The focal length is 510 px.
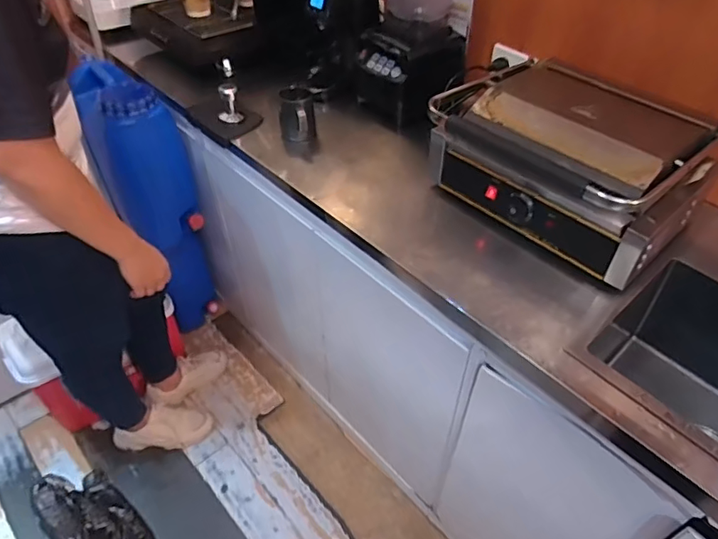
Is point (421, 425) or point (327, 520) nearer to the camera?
point (421, 425)

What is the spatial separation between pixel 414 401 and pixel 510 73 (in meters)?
0.699

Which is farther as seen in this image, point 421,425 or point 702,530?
point 421,425

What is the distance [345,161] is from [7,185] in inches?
25.58

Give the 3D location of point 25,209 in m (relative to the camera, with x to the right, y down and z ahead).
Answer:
(-0.516, -0.091, 0.840)

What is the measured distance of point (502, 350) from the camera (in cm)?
75.5

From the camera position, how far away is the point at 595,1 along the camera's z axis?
103.8 cm

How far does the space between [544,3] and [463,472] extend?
1020 mm

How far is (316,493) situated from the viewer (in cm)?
137.4

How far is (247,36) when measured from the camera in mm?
1409

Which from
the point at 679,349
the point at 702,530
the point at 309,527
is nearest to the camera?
the point at 702,530

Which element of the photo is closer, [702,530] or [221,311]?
[702,530]

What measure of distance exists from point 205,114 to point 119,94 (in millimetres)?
186

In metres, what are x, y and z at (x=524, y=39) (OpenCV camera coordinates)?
(0.400, -0.547, 1.206)

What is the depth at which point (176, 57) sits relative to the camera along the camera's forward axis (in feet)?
4.570

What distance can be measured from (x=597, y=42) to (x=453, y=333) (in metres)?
0.766

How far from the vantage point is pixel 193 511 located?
1.380 meters

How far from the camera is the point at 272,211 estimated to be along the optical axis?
118.4 cm

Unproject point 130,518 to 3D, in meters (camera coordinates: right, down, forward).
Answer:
(-0.149, 0.164, 0.340)

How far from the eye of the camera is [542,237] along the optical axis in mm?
877

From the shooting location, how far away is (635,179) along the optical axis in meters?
0.751

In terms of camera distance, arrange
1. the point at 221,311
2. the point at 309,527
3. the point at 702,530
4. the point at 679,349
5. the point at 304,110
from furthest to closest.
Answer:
1. the point at 221,311
2. the point at 309,527
3. the point at 304,110
4. the point at 679,349
5. the point at 702,530

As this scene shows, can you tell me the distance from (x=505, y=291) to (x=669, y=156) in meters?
0.374
